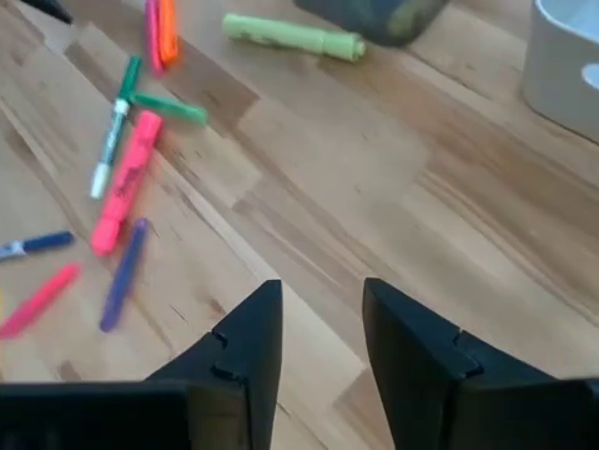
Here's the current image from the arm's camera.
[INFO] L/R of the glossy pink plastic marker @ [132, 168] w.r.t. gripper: Left
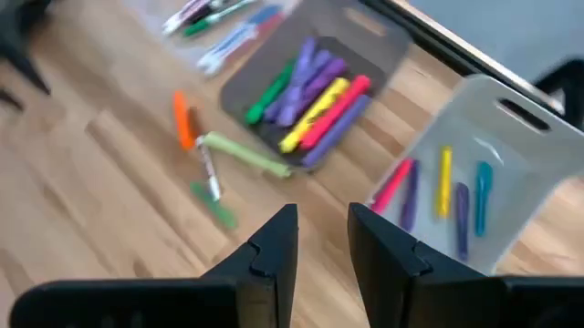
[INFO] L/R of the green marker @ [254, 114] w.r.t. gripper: Left
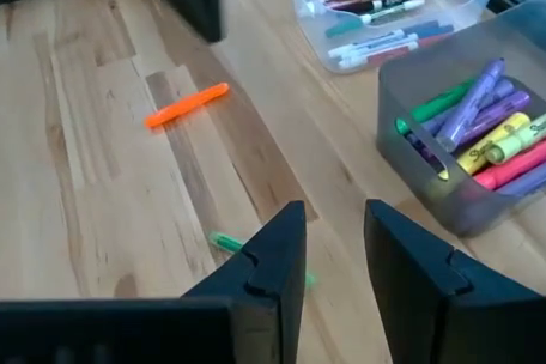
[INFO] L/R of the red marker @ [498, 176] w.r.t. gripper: Right
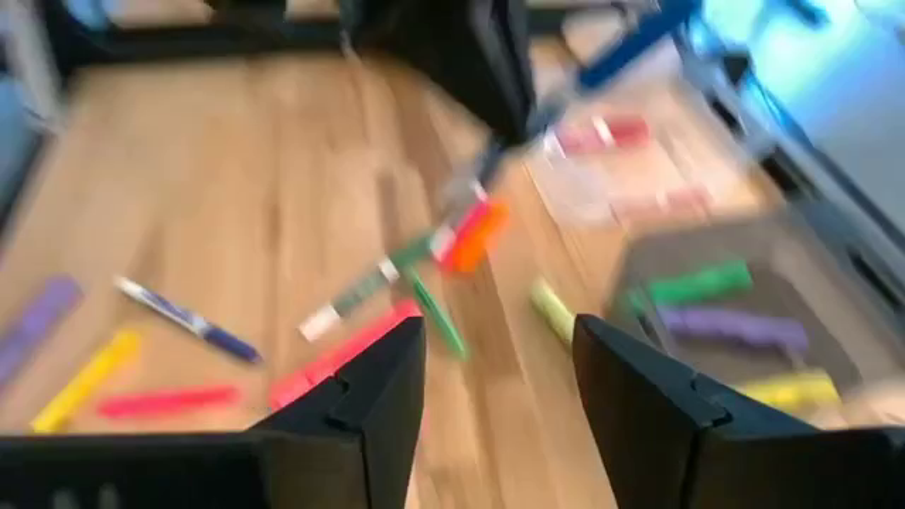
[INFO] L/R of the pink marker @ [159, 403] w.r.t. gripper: Left
